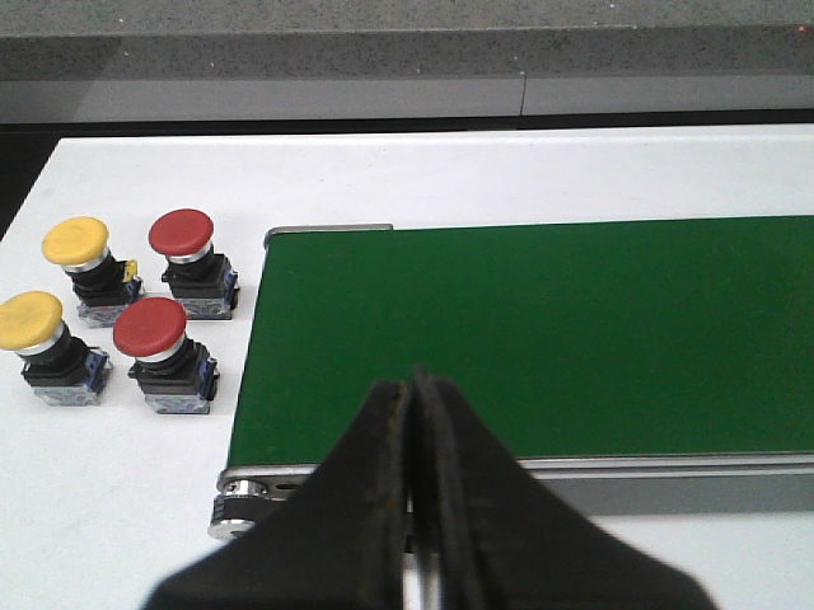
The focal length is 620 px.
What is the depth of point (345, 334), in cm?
33.3
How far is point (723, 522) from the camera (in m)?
0.33
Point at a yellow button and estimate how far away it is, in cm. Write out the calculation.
Position in the image: (78, 240)
Edge pixels: (43, 240), (106, 240)
Span in pixels = 106 - 43 = 63 px
Actual span ≈ 3.6 cm
Distance from the camera = focal length × actual span / span in pixels = 620 × 3.6 / 63 = 35.4 cm
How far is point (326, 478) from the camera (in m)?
0.08
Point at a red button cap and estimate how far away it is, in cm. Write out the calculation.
Position in the image: (182, 231)
Edge pixels: (149, 232), (213, 232)
Span in pixels = 213 - 149 = 64 px
Actual span ≈ 3.8 cm
Distance from the camera = focal length × actual span / span in pixels = 620 × 3.8 / 64 = 36.8 cm
